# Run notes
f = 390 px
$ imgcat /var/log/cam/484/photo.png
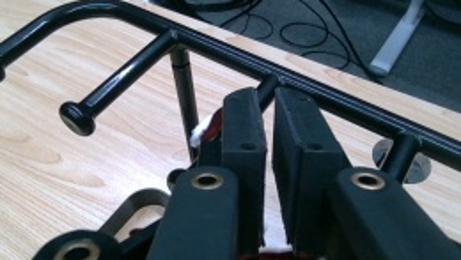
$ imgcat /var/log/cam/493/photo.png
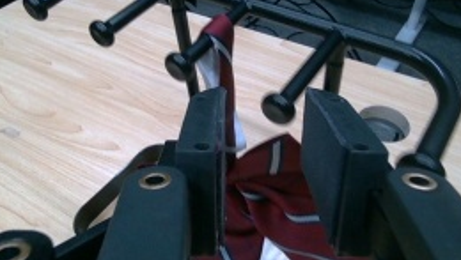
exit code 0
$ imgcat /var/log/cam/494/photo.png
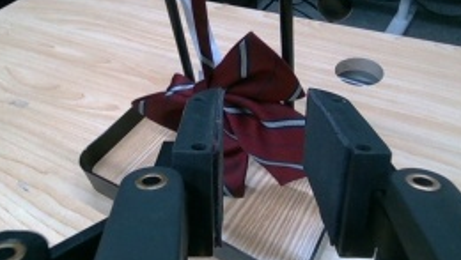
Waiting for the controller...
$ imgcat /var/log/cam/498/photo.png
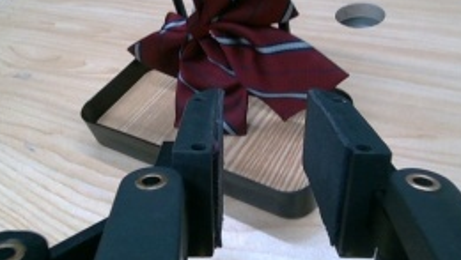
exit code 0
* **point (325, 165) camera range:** 0.09 metres
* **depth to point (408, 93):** 0.30 metres
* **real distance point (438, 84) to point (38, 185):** 0.33 metres
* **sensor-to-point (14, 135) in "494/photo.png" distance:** 0.39 metres
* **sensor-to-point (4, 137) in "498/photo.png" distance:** 0.35 metres
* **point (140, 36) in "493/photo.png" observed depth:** 0.49 metres
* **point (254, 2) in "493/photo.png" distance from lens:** 0.17 metres
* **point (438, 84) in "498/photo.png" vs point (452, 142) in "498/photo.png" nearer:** Point (452, 142) in "498/photo.png"
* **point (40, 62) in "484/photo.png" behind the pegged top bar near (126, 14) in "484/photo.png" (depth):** 0.27 metres
